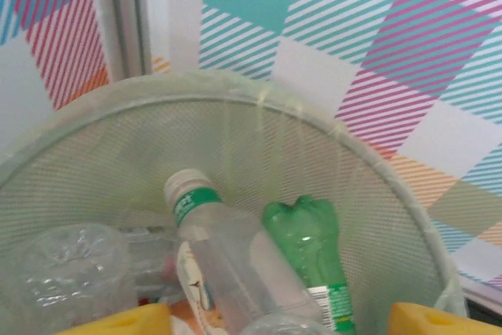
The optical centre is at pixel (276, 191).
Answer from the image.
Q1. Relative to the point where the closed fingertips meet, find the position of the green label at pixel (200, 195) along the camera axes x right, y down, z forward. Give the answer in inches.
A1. (-2.3, -1.3, 6.6)

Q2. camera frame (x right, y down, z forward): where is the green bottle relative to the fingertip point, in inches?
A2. (0.8, -0.3, 6.5)

